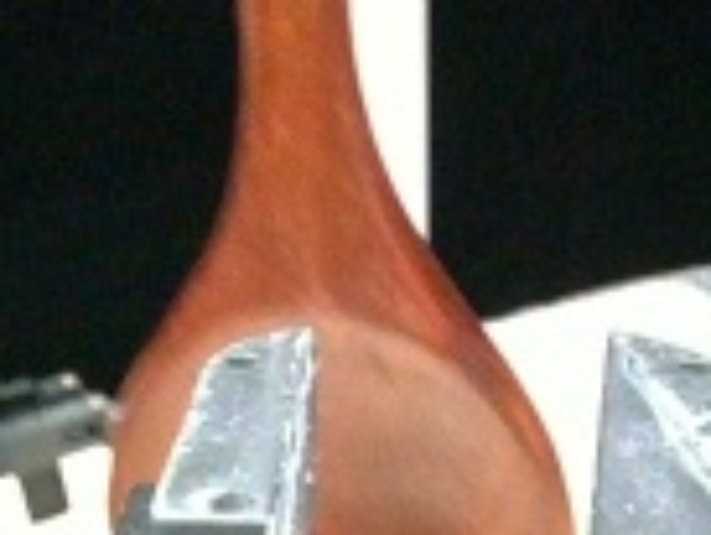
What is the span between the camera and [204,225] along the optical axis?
4.015 ft

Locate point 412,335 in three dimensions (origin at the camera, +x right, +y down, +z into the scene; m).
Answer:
(0.008, 0.009, 0.155)

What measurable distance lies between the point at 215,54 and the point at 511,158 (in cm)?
37.0

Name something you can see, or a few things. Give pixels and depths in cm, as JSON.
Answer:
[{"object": "spoon bowl", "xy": [417, 496], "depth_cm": 15.6}]

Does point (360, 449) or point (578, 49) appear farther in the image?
point (578, 49)

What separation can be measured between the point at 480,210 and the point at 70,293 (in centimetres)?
47.4

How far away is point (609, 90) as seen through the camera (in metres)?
1.311

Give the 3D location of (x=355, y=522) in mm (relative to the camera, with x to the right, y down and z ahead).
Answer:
(0, 36, 156)

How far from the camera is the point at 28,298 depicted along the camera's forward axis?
1.194 m

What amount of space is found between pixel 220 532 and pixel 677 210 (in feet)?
4.708

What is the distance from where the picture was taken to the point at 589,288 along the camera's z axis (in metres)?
1.449

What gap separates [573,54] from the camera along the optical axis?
126.9 centimetres

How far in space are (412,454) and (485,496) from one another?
13 millimetres

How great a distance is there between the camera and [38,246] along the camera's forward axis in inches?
46.06

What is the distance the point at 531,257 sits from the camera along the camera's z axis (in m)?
1.388

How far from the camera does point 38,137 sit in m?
1.112
